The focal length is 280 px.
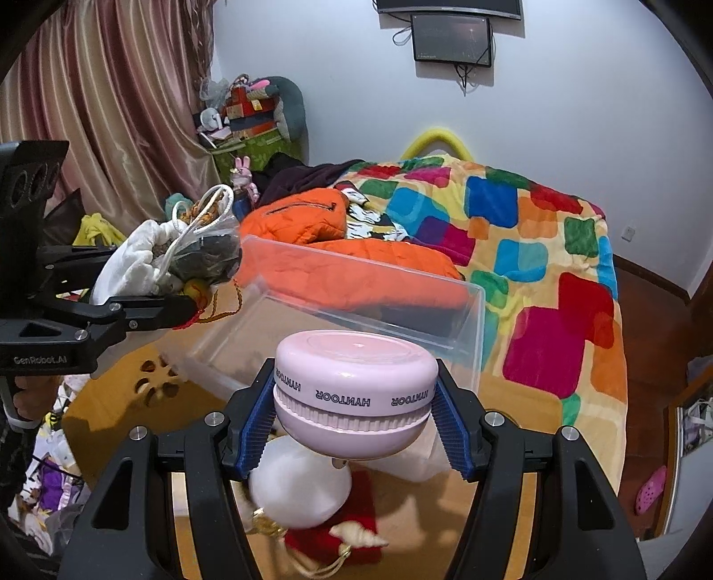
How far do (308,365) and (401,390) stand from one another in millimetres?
28

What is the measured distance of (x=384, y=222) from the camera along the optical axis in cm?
56.7

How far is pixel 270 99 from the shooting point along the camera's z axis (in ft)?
4.493

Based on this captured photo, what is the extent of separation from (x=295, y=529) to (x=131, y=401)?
9.05 inches

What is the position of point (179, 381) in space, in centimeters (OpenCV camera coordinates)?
(-18.3, 9.0, 24.2)

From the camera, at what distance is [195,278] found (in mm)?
132

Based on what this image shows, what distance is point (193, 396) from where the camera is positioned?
0.231 metres

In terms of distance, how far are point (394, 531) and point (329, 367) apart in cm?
17.1

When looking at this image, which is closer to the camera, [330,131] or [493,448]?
[493,448]

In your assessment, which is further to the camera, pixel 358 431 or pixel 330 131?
pixel 330 131

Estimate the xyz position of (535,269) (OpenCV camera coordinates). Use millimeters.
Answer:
(384, -57, 479)

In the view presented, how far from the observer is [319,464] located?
15.4 centimetres

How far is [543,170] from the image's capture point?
1128mm

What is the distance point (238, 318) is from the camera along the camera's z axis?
29.9 cm

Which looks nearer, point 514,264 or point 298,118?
point 514,264

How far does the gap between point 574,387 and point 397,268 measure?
1.180 ft

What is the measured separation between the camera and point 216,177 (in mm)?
1626
